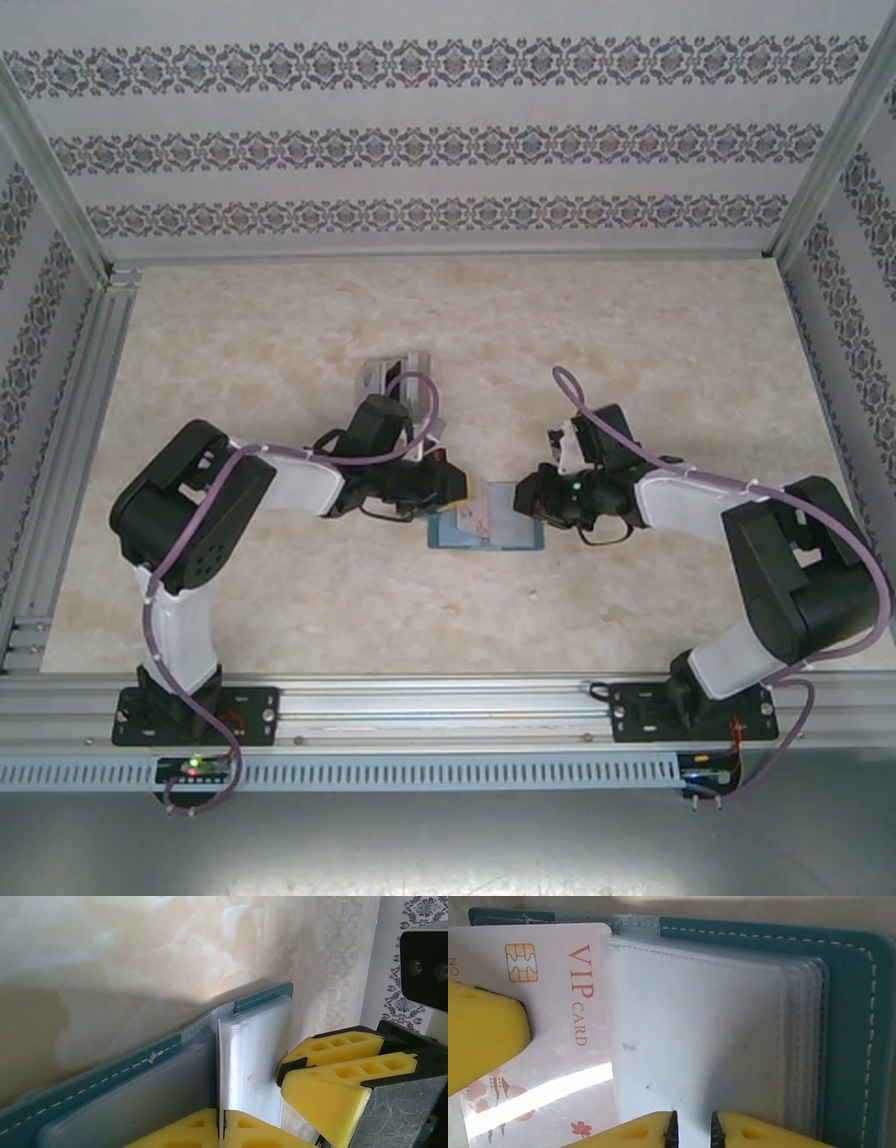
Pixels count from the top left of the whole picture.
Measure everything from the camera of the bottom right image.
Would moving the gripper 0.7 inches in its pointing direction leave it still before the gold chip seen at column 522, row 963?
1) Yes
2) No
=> 1
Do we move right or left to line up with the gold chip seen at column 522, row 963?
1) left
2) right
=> 1
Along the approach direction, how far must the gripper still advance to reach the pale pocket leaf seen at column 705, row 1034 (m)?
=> 0.007 metres
